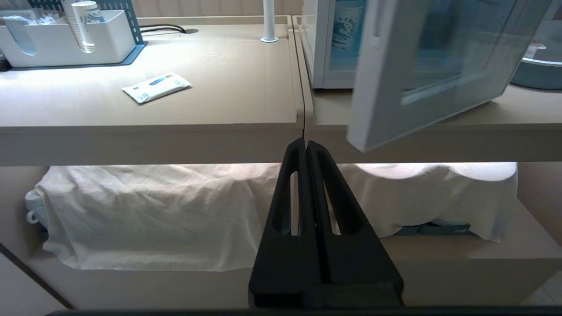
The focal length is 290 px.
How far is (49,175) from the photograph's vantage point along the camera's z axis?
0.88m

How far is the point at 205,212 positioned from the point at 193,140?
338 mm

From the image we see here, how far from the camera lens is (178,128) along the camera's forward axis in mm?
530

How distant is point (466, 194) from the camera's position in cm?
78.9

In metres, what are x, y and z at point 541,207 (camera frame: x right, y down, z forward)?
(0.861, 0.147, 0.940)

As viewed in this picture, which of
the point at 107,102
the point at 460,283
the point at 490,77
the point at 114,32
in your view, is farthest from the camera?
the point at 460,283

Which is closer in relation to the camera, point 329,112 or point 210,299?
point 329,112

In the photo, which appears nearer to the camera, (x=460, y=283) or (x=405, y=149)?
(x=405, y=149)

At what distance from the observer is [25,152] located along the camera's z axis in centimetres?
56.7

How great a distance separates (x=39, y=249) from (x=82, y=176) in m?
0.27

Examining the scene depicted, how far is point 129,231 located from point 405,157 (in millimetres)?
787

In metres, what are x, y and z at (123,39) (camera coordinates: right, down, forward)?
(-0.418, -0.329, 0.763)

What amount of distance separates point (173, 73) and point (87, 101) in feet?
0.66

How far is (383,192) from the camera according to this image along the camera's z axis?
801 millimetres

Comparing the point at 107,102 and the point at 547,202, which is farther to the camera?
the point at 547,202

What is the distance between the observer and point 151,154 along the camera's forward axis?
570mm

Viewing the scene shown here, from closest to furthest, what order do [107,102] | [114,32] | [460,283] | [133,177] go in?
[107,102] < [114,32] < [133,177] < [460,283]

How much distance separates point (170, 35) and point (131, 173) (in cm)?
46.5

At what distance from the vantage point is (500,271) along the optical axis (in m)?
0.90

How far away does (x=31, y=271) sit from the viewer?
878 mm

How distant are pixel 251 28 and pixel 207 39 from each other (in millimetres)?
171

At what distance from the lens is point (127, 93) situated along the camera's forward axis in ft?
2.02

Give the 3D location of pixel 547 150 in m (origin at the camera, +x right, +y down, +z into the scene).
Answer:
(0.536, -0.025, 0.572)
